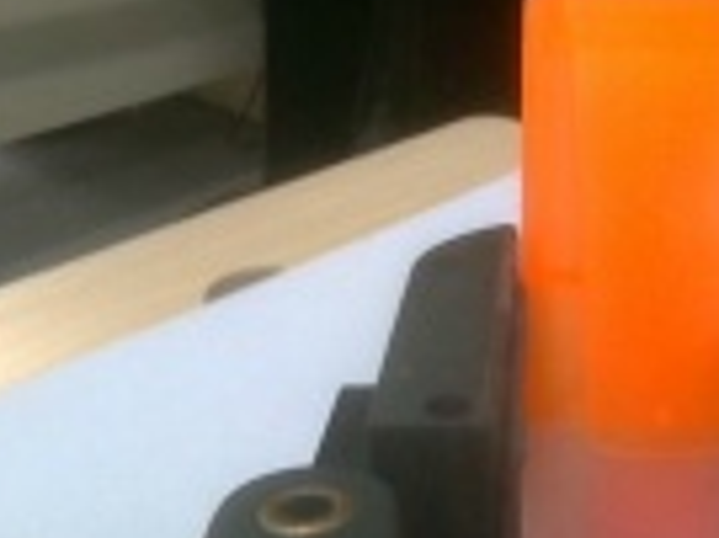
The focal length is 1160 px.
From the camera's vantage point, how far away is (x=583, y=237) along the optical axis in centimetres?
8.4

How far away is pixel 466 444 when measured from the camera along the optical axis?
69 mm

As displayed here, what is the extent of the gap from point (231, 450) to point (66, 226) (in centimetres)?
162.8

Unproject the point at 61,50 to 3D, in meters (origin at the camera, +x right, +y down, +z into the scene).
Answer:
(-0.416, -0.312, 1.733)

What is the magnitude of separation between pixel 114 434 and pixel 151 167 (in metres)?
1.793

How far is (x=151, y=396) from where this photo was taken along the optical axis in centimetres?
44.0

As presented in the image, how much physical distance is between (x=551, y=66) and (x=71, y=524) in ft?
1.072

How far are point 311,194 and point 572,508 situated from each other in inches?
21.79

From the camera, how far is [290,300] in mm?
499

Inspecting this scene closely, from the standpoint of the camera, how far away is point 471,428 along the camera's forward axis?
0.069m

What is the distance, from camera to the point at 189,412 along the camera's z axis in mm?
431

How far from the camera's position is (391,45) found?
5.179 feet

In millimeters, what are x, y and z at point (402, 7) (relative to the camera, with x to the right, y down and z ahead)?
(61, -346, 1543)

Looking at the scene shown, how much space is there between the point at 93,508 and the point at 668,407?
1.079 ft

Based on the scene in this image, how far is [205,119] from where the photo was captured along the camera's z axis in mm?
2349

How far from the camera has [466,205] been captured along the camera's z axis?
576 millimetres

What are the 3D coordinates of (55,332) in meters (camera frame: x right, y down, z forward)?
(-0.127, 0.027, 0.521)
